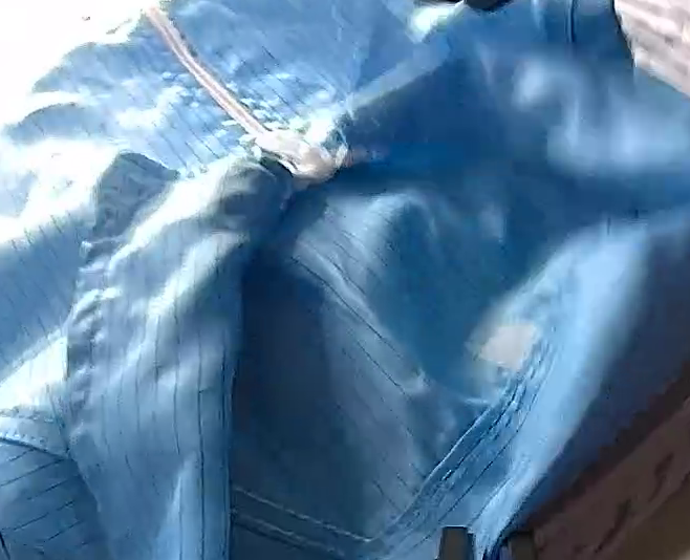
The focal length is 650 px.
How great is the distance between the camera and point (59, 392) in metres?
0.134

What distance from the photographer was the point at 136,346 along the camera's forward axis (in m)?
0.135

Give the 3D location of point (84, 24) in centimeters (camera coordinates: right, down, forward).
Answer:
(-20.1, -19.4, 43.0)

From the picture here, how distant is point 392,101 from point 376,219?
0.047m

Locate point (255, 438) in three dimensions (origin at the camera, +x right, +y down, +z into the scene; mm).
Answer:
(-21, 36, 145)

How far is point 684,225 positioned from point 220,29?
0.662 ft

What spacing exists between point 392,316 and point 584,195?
0.069 m

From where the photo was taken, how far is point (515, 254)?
18.1cm

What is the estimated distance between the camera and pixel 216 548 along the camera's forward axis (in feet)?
0.386

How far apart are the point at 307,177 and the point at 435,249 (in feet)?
0.141

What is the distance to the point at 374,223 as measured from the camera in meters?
0.171

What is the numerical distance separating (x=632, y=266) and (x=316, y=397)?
0.257 ft

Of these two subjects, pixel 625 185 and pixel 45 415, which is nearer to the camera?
pixel 45 415

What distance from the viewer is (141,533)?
0.407 ft

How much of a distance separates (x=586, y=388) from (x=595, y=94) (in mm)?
100

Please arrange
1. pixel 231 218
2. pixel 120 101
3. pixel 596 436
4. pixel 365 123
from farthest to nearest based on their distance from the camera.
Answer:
pixel 120 101, pixel 365 123, pixel 231 218, pixel 596 436

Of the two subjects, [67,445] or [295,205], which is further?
[295,205]

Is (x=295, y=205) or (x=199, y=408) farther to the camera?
(x=295, y=205)

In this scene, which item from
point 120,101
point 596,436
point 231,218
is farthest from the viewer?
point 120,101

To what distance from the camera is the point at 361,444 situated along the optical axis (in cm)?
14.4

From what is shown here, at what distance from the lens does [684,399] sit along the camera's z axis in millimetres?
162

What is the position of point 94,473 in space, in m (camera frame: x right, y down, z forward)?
(-0.055, 0.038, 0.126)

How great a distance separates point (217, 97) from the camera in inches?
9.20
